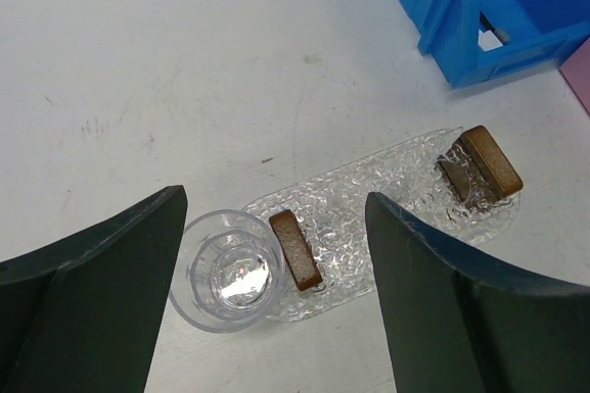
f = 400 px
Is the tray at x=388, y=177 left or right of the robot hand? Looks like right.
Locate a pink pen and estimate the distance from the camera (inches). I can't find the pink pen in this picture.
